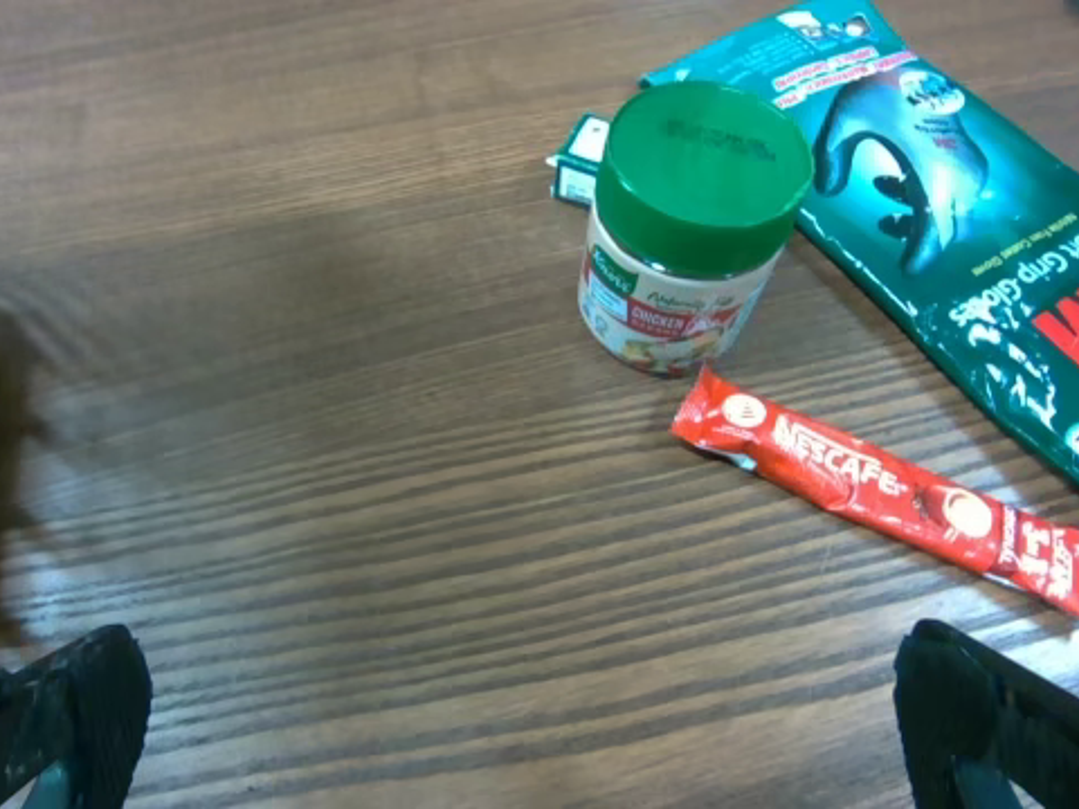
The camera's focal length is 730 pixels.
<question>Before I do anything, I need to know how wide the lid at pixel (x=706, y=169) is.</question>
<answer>The real-world width of the lid at pixel (x=706, y=169) is close to 2.4 inches.</answer>
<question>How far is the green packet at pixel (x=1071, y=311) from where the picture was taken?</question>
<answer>Measured from the camera, the green packet at pixel (x=1071, y=311) is 11.4 inches away.</answer>
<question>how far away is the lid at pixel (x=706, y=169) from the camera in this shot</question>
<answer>Relative to the camera, the lid at pixel (x=706, y=169) sits at a depth of 8.8 inches.</answer>
